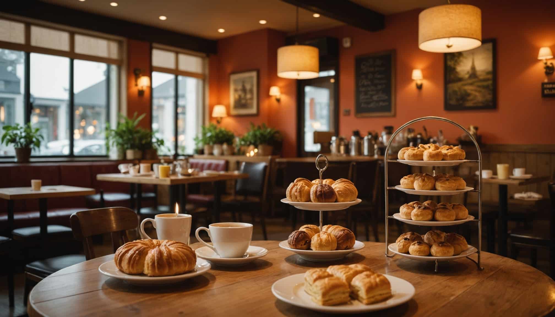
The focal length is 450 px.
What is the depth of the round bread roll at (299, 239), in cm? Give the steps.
Opposite edges: (287, 239), (311, 239)
Physical span ≈ 6.8 cm
Span in pixels = 311 - 287 = 24 px
Distance = focal length · physical span / span in pixels = 450 · 6.8 / 24 = 127.5 cm
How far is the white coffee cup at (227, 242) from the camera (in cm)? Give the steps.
Opposite edges: (195, 235), (252, 235)
Physical span ≈ 15.6 cm
Span in pixels = 252 - 195 = 57 px
Distance = focal length · physical span / span in pixels = 450 · 15.6 / 57 = 123.2 cm
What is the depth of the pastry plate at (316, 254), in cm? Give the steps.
Opposite edges: (279, 246), (364, 246)
Physical span ≈ 24.2 cm
Span in pixels = 364 - 279 = 85 px
Distance = focal length · physical span / span in pixels = 450 · 24.2 / 85 = 128.1 cm
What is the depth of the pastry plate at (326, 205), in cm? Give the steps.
Opposite edges: (281, 201), (361, 202)
Physical span ≈ 23.0 cm
Span in pixels = √((361 - 281)² + (202 - 201)²) = 80 px
Distance = focal length · physical span / span in pixels = 450 · 23.0 / 80 = 129.4 cm
